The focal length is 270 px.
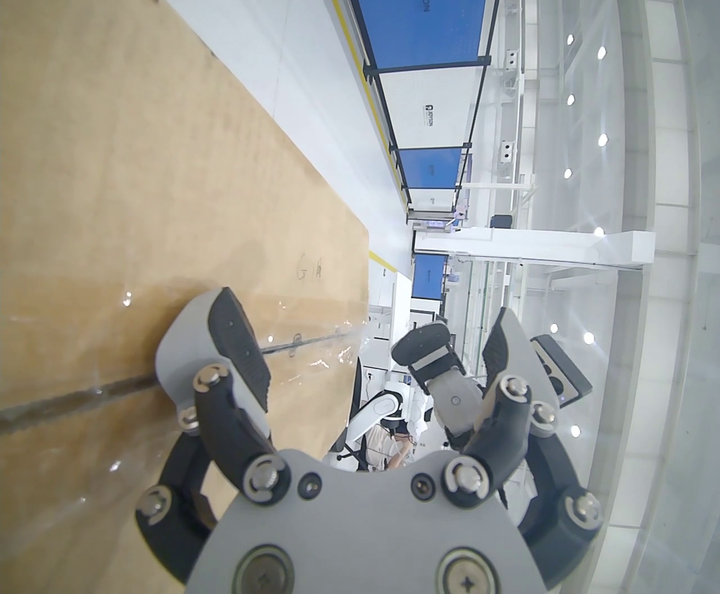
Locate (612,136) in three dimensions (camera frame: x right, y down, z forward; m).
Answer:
(4.254, -2.794, 4.301)

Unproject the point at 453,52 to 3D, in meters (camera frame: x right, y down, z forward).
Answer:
(0.748, -2.138, 2.230)

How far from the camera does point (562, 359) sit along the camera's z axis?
0.831 feet

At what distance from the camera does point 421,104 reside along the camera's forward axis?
2936 millimetres

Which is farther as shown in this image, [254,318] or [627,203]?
[627,203]

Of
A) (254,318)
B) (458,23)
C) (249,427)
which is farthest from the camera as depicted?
(458,23)

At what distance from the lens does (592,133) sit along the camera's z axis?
4.649m

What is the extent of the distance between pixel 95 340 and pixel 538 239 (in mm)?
6193

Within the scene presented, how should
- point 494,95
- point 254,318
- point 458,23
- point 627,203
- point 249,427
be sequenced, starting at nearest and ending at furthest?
1. point 249,427
2. point 254,318
3. point 458,23
4. point 627,203
5. point 494,95

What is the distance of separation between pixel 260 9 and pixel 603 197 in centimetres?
590.8

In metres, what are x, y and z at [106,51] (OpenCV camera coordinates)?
(-0.067, -0.063, 0.060)

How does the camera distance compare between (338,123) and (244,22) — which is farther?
(338,123)

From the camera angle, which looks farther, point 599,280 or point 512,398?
point 599,280

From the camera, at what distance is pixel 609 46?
13.134 ft

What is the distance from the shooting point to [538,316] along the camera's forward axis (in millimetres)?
6307

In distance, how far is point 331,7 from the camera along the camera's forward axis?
170.1cm

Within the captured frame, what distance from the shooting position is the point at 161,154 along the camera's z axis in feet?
0.262

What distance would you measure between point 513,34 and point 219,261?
7473 mm

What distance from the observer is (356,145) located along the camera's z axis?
253.9 cm

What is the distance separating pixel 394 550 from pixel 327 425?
22.0cm

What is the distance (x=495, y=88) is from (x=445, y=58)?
4.091 metres

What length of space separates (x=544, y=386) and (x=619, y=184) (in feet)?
20.697

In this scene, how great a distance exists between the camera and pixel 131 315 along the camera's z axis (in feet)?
0.253
